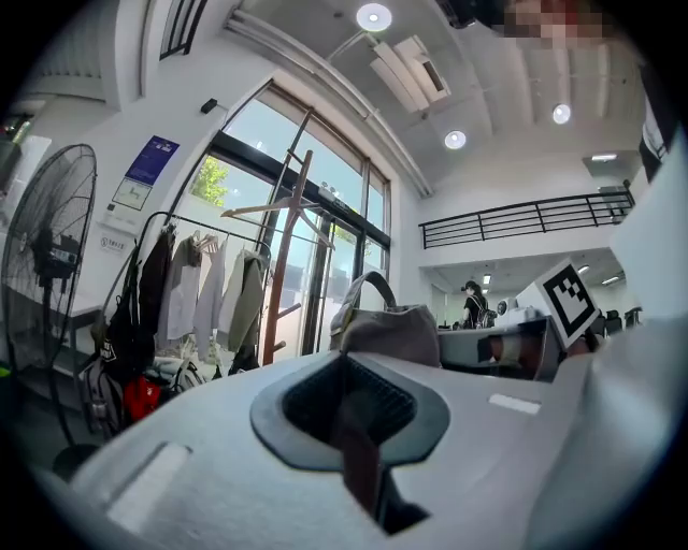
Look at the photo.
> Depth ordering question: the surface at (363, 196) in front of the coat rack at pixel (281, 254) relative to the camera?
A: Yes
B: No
B
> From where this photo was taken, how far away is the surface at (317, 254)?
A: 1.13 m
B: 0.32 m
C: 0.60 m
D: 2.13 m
D
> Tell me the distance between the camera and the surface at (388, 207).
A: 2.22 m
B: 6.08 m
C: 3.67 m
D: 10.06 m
C
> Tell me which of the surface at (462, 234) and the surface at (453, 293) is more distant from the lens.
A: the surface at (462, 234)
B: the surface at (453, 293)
B
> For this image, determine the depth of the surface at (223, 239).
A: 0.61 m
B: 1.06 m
B
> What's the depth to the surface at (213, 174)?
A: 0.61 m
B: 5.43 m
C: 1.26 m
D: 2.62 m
C
